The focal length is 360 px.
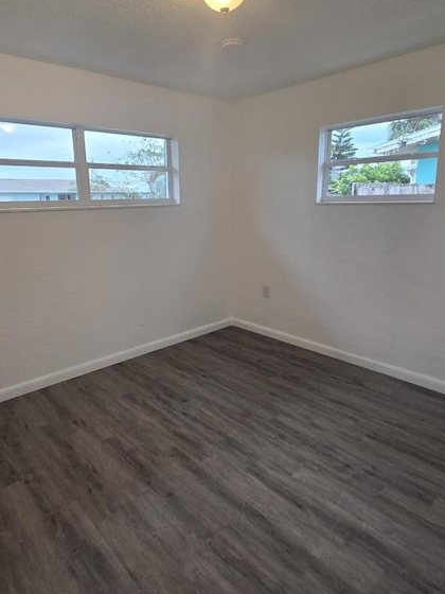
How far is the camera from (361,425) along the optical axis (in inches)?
98.9

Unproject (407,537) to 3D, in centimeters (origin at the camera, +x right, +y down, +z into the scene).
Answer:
(78, 102, 174)

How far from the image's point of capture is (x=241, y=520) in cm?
175

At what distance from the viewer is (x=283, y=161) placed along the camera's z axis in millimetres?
3491

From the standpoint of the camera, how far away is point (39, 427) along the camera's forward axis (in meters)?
2.32

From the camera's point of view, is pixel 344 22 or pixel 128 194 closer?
pixel 344 22

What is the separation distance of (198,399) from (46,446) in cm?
106

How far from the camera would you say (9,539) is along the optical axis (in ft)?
5.12

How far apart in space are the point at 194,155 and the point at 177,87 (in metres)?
0.64

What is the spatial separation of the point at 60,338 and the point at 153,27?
2.33 m

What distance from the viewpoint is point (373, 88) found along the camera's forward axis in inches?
111

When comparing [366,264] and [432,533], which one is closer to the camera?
[432,533]

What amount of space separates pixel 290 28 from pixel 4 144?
2070 millimetres

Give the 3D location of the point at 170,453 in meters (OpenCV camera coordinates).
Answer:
(-0.32, 0.90, 2.15)

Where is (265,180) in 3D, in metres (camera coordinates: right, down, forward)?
(0.42, -1.21, 3.68)

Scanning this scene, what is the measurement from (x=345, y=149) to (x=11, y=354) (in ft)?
10.6

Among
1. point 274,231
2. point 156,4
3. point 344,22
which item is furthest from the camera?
point 274,231

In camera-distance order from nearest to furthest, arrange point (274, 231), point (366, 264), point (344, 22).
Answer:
point (344, 22) < point (366, 264) < point (274, 231)

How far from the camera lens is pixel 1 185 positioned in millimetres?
2382

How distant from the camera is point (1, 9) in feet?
5.46

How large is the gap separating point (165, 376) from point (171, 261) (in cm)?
114

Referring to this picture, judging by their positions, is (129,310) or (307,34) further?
(129,310)

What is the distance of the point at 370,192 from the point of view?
10.1ft
